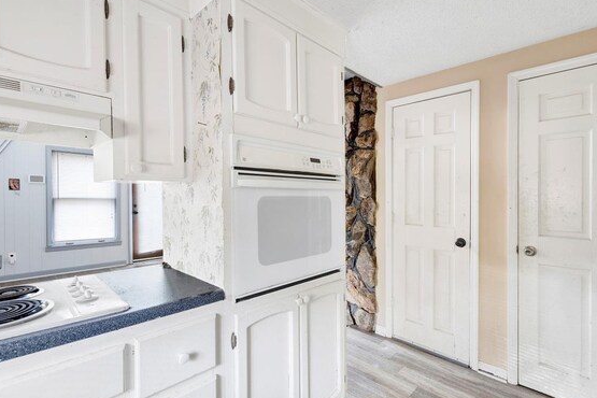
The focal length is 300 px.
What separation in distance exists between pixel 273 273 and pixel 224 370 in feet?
1.47

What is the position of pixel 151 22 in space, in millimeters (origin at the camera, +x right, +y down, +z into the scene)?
(-625, -750, 1302)

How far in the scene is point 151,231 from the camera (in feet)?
14.0

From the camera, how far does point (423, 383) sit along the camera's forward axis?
207 centimetres

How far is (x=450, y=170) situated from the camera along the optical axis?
2338 mm

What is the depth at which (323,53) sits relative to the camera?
1689mm

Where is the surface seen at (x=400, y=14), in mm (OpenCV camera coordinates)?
(576, -1035, 1694)

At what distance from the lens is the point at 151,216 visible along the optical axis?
425 cm

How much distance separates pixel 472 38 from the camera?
1.93 metres

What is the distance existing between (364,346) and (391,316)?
1.20 feet

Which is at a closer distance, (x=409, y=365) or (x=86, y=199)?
(x=409, y=365)

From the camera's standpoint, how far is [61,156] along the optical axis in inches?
146

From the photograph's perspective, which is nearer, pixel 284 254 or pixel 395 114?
pixel 284 254

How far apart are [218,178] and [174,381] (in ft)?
2.61

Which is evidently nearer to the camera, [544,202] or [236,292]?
[236,292]

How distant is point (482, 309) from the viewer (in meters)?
2.19

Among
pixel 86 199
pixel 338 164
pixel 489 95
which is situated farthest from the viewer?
pixel 86 199

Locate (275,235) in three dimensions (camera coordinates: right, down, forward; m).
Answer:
(-0.11, 0.17, 1.43)

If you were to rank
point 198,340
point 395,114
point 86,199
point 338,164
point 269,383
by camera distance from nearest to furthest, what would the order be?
point 198,340
point 269,383
point 338,164
point 395,114
point 86,199

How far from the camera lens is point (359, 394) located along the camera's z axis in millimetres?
1977

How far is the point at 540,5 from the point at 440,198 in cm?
131

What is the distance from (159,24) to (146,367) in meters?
1.38

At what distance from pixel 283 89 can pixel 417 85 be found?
1.56 metres
